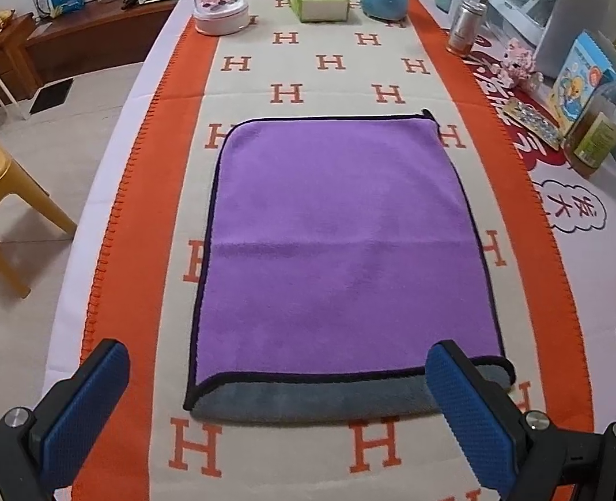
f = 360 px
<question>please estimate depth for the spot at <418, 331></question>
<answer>Roughly 311 millimetres.</answer>
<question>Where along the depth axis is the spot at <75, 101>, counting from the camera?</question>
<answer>Its depth is about 1561 millimetres.</answer>
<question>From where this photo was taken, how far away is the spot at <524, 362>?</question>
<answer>Looks like 302 millimetres.</answer>
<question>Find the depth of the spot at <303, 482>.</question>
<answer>About 246 millimetres from the camera.</answer>
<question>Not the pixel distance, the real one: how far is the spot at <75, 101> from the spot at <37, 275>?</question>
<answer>Around 1101 millimetres.</answer>
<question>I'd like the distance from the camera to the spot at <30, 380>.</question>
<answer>Approximately 898 millimetres.</answer>
